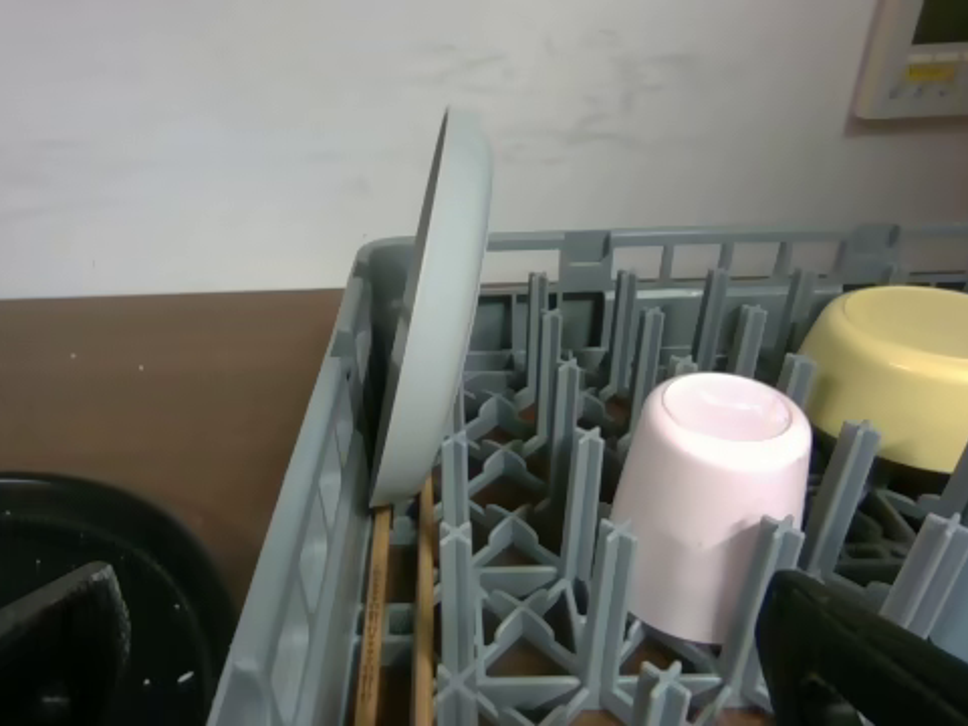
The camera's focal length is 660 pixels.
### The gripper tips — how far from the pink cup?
about 15.3 cm

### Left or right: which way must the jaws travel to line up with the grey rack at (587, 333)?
right

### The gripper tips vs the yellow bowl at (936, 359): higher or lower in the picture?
lower

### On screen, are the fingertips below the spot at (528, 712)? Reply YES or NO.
NO

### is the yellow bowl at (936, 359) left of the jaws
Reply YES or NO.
NO

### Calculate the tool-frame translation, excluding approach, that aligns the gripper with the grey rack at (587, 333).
right by 10.9 cm; down by 10.5 cm

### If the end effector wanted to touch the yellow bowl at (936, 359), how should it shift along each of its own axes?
right by 22.0 cm; down by 4.7 cm; forward by 18.8 cm

